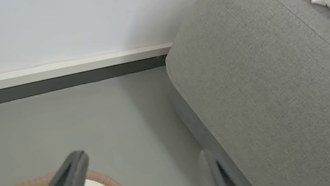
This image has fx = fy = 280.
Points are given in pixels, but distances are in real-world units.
The point at (112, 102) and the point at (68, 133) are 13.4 centimetres apart.
The point at (68, 133) lies at roughly 52.2 centimetres from the camera.
The range offset of the point at (112, 102) beyond the point at (2, 81) is 14.2 centimetres.
